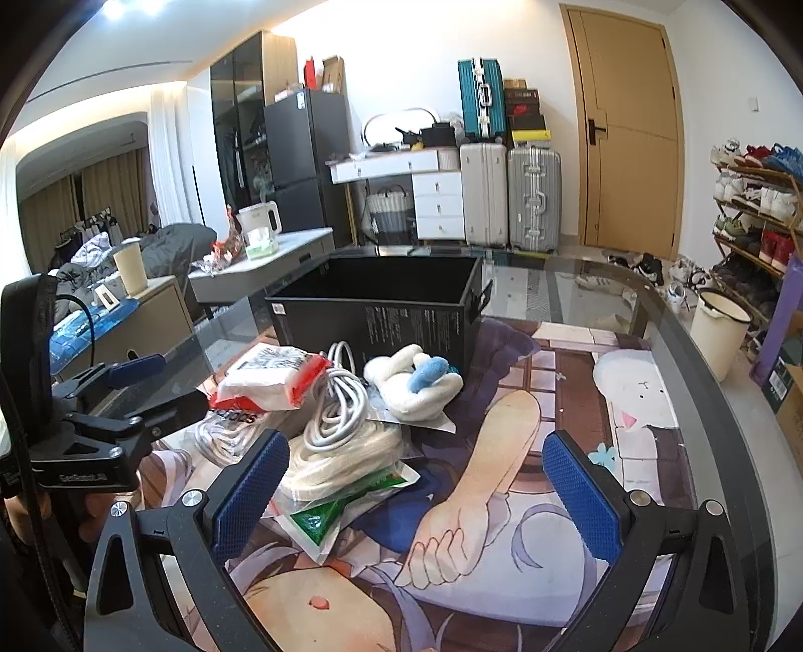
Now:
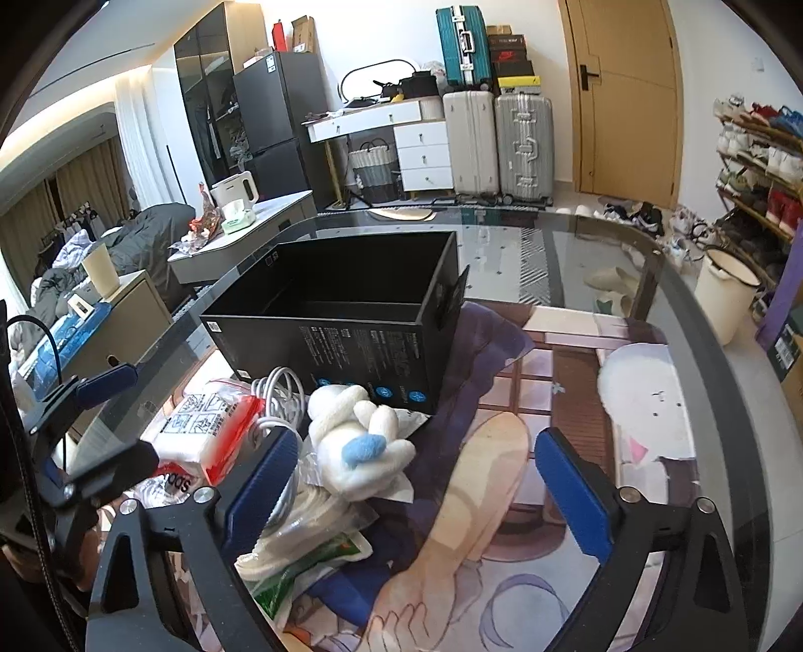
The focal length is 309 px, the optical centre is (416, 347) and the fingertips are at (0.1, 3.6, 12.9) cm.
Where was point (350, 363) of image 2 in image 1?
[401, 340]
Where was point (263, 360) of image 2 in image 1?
[319, 342]
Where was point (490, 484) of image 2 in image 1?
[511, 437]
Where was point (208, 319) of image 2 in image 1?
[274, 302]
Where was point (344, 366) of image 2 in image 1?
[396, 343]
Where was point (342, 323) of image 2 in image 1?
[402, 305]
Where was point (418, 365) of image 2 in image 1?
[457, 341]
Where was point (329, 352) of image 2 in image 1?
[385, 331]
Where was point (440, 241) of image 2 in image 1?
[470, 262]
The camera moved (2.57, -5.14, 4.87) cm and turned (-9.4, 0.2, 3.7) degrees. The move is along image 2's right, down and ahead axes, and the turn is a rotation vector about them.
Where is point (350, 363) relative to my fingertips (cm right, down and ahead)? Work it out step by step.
Match in image 1: (401, 340)
Lens distortion: small
Without the rotation = (401, 340) rotated by (9.4, -0.2, -3.7) degrees = (398, 290)
Shift in y = 290 - 363 = -73 px
Pixels from centre = 290 - 347 = -57 px
Depth = (focal length × move down - pixels from centre × move ahead) / shift = (309 × (-5.14) - (-57) × 4.87) / (-73) = (-1588.26 - (-277.59)) / (-73) = -1310.67 / (-73) = 18.0 cm
Right of the camera = (x - centre x) × depth / focal length = (350 - 416) × 18.0 / 309 = -3.8 cm
Down from the camera = (y - centre y) × depth / focal length = (363 - 347) × 18.0 / 309 = 0.9 cm
Offset = (right, down, depth) - fingertips = (-3.8, 0.9, 18.0) - (0.1, 3.6, 12.9) = (-3.9, -2.7, 5.1) cm
Between the fingers? no
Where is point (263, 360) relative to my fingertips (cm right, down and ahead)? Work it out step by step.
Match in image 1: (319, 342)
Lens distortion: small
Without the rotation = (319, 342) rotated by (9.4, -0.2, -3.7) degrees = (315, 297)
Shift in y = 297 - 360 = -63 px
Pixels from centre = 297 - 347 = -50 px
Depth = (focal length × move down - pixels from centre × move ahead) / shift = (309 × (-5.14) - (-50) × 4.87) / (-63) = (-1588.26 - (-243.5)) / (-63) = -1344.76 / (-63) = 21.3 cm
Right of the camera ≈ -11.5 cm
Down from the camera ≈ 1.0 cm
Offset = (right, down, depth) - fingertips = (-11.5, 1.0, 21.3) - (0.1, 3.6, 12.9) = (-11.6, -2.6, 8.4) cm
Between the fingers? no
